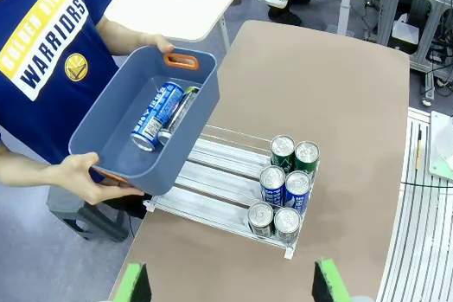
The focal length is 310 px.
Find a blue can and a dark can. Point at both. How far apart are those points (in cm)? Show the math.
Blue can: at (158, 113), depth ≈ 56.3 cm
Dark can: at (271, 176), depth ≈ 61.7 cm
Gap in the image plane ≈ 24.6 cm
Depth gap = 61.7 - 56.3 = 5.4 cm
Total distance = √(gap in the image plane² + depth gap²) = √(24.6² + 5.4²) = 25.2 cm
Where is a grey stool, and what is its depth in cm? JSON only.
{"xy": [66, 206], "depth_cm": 137.0}
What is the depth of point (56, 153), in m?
0.667
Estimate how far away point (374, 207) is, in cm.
70.1
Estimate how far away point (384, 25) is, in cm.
164.0
